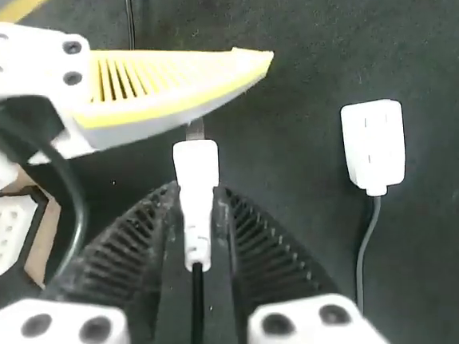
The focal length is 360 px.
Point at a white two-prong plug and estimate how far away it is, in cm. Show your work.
Position in the image: (195, 171)
Opposite edges: (195, 139), (201, 262)
Size in pixels = √((201 - 195)² + (262 - 139)²) = 123 px
Physical size ≈ 4.3 cm
Distance = focal length × physical size / size in pixels = 360 × 4.3 / 123 = 12.6 cm
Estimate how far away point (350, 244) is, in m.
0.252
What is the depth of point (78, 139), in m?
0.112
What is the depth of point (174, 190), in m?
0.127
